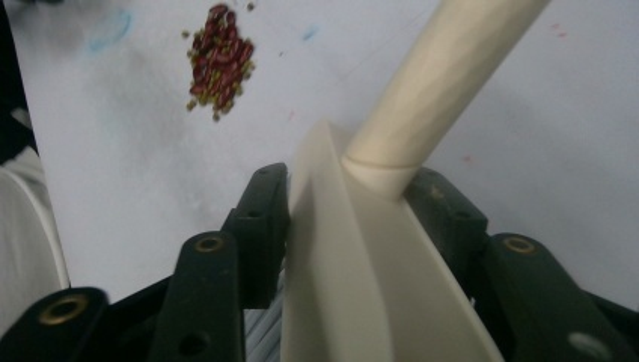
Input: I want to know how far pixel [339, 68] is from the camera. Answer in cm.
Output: about 19.9 cm
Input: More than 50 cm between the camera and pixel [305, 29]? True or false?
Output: false
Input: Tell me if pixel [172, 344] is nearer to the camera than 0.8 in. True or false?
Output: false
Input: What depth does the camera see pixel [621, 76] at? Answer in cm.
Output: about 14.7 cm
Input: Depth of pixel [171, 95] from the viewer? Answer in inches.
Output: about 9.5 in
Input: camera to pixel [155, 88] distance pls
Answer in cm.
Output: about 24.9 cm
